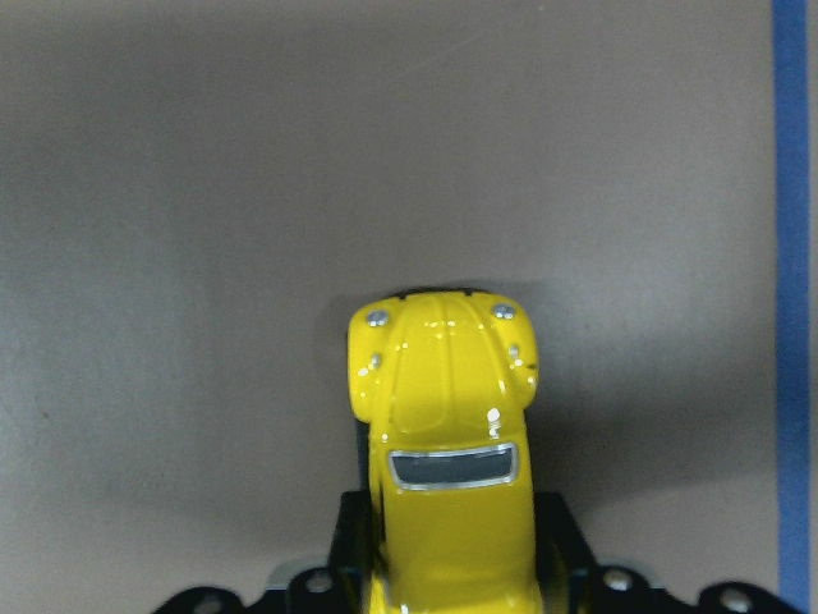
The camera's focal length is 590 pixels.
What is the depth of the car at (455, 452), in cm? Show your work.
Physical size ≈ 3.8 cm
Edges: (367, 454), (529, 451)
Size in pixels = √((529 − 367)² + (454 − 451)²) = 162 px
Distance from the camera = focal length × physical size ÷ size in pixels = 590 × 3.8 ÷ 162 = 13.8 cm
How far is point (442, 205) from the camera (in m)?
0.165
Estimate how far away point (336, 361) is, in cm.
16.8
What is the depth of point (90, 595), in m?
0.170
